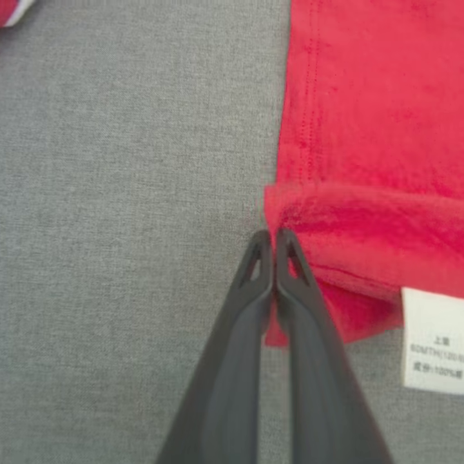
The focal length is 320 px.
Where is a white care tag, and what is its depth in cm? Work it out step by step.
Location: (439, 314)
Endpoints: (433, 391), (442, 294)
Span in the image = sqrt((442 - 433)^2 + (391 - 294)^2) = 97 px
True span ≈ 3.3 cm
Distance = focal length * true span / span in the image = 320 * 3.3 / 97 = 10.9 cm
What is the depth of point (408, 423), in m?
0.152
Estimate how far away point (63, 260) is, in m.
0.150
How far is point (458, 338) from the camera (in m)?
0.105
